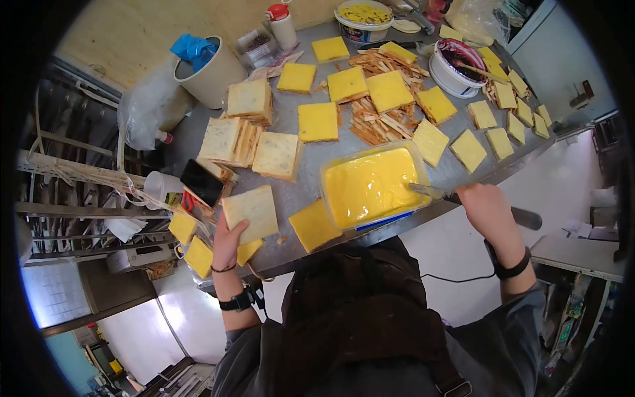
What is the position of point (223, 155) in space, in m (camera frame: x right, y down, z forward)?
(-0.238, -0.118, 0.436)

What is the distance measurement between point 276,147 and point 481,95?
2.483 feet

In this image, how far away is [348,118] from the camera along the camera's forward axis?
0.542 m

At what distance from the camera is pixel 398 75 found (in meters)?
0.461

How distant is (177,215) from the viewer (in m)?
0.541

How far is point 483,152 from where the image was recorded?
0.473 meters

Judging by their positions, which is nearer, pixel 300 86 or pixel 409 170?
pixel 409 170

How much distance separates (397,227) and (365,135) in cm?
26.7

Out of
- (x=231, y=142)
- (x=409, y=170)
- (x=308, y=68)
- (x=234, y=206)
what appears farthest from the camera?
(x=308, y=68)

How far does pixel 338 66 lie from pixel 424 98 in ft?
0.965

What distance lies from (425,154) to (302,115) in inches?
14.03

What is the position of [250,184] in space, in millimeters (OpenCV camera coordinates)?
(-210, -59, 568)

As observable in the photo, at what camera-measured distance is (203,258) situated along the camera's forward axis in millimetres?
531

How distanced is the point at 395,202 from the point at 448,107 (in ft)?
1.181

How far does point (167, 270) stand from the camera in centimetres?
124.0

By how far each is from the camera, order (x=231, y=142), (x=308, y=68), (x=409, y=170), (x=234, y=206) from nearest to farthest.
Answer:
1. (x=234, y=206)
2. (x=231, y=142)
3. (x=409, y=170)
4. (x=308, y=68)

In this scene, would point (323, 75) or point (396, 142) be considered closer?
point (396, 142)

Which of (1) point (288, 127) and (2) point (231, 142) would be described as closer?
(2) point (231, 142)

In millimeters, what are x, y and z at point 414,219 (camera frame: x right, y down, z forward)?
(247, 39, 511)

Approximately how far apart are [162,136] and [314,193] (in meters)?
0.608

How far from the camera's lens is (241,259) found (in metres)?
0.526

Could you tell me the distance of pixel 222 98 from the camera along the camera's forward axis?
502 millimetres

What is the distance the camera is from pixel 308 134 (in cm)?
52.8
